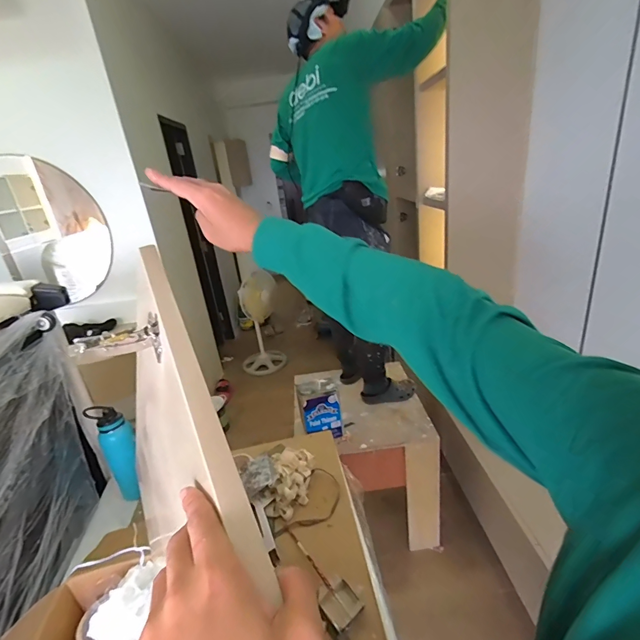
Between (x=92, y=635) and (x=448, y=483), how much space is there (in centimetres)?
147.5

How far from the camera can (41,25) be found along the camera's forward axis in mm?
1809

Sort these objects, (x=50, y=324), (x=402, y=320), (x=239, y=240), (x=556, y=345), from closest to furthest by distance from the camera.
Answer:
(x=556, y=345) < (x=402, y=320) < (x=239, y=240) < (x=50, y=324)

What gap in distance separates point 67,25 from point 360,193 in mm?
1823

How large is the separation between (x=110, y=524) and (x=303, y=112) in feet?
4.86

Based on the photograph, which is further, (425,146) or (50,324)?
(425,146)

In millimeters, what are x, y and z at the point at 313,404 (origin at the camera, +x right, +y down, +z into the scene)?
(-23, 321, 1379)

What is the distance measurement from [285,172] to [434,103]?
0.63m

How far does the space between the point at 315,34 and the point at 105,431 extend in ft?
4.80

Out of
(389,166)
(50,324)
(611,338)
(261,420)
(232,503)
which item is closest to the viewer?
(232,503)

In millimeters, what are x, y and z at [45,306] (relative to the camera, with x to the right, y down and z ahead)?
(-698, -35, 926)

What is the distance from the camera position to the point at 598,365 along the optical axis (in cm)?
27.8

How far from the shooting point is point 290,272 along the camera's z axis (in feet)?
1.47

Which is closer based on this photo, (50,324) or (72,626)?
(72,626)

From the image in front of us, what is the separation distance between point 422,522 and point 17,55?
3.03 meters

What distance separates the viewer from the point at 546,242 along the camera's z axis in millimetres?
1368

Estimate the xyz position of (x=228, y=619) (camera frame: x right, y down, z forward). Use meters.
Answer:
(-0.044, 0.145, 0.176)

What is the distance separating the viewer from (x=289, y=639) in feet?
0.57

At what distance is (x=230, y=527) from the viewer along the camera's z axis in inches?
9.07

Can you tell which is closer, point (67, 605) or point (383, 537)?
point (67, 605)

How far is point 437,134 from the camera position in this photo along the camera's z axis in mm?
1480

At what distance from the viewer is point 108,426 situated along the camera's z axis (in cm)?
102.2

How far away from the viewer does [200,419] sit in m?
0.29
